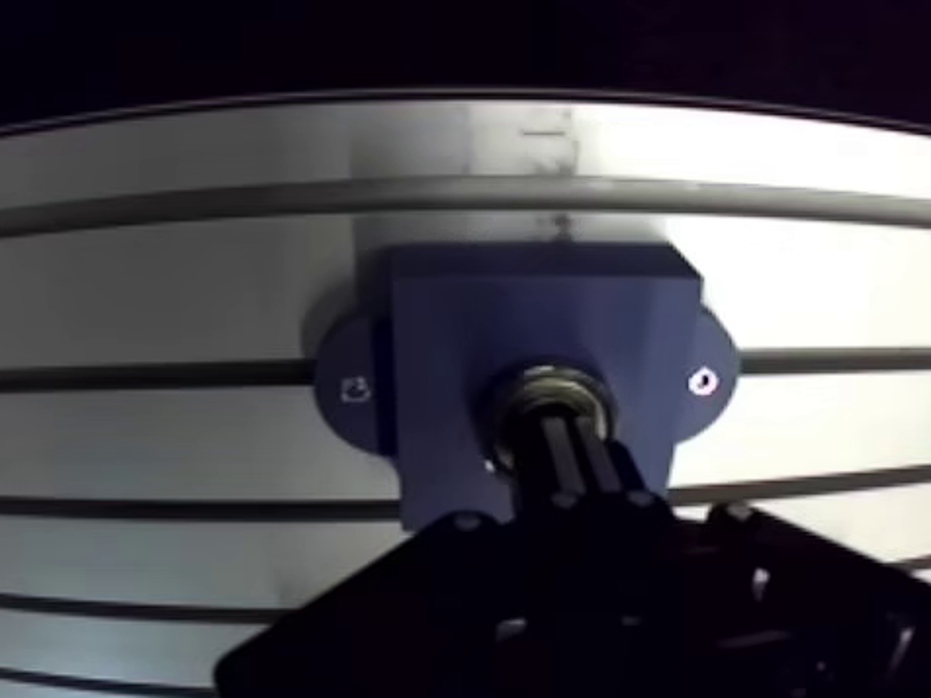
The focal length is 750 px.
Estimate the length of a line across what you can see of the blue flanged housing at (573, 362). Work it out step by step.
Actual size ≈ 11.5 cm
Edges: (317, 401), (731, 339)
Apparent size = √((731 − 317)² + (401 − 339)²) = 419 px
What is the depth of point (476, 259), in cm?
18.0
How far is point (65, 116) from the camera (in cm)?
17.2
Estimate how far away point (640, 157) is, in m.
0.18
